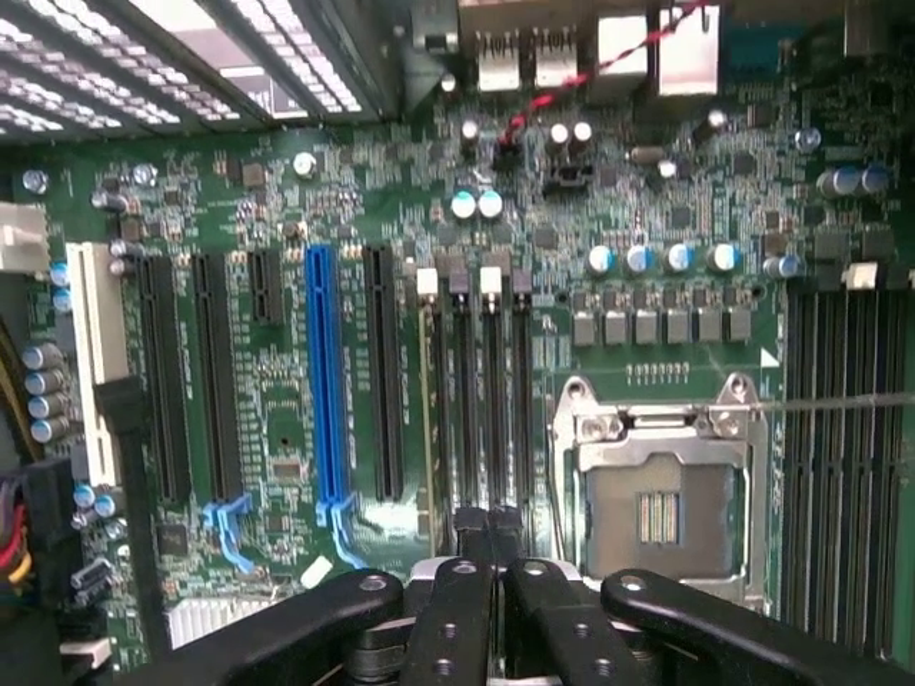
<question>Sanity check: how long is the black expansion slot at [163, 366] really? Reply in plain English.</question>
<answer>Roughly 0.089 metres at its longest.</answer>
